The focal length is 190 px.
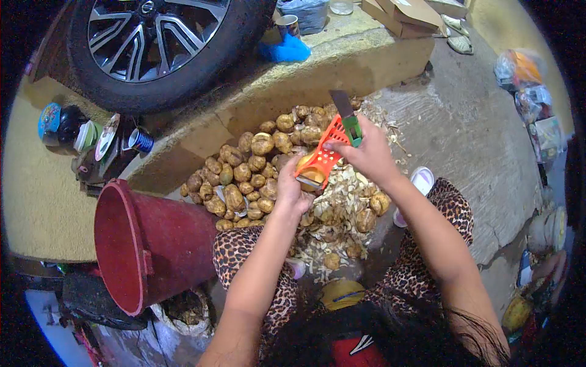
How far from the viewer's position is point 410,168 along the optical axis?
0.68 m

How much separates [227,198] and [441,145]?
37.56 inches

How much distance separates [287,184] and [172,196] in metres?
0.86

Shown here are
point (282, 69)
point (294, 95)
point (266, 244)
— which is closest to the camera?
point (266, 244)

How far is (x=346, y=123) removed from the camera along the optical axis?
0.22 m

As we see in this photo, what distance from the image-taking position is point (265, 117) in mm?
696

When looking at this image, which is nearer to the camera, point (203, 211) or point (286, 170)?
point (286, 170)

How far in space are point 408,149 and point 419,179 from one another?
0.491 feet

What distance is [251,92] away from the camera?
55.6 centimetres

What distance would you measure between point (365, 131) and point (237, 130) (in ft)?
2.00

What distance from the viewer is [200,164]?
2.625 ft

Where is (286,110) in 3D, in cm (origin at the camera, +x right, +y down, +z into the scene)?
(-2.1, -28.0, 69.8)

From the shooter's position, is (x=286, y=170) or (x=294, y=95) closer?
(x=286, y=170)

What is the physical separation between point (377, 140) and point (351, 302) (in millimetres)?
392

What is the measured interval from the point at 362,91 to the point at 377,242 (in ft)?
2.16

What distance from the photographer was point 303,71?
0.54 meters

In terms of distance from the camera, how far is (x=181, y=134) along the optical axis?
0.59 metres

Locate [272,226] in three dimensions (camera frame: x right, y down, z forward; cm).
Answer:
(-3.2, 7.1, 30.2)

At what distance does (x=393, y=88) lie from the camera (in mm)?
742

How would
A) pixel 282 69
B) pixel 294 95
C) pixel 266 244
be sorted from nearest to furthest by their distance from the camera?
pixel 266 244 → pixel 282 69 → pixel 294 95

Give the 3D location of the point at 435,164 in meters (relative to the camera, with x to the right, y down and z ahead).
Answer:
(0.619, -0.076, 0.639)

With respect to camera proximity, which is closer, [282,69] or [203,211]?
[282,69]

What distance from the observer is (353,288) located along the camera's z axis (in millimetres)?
578
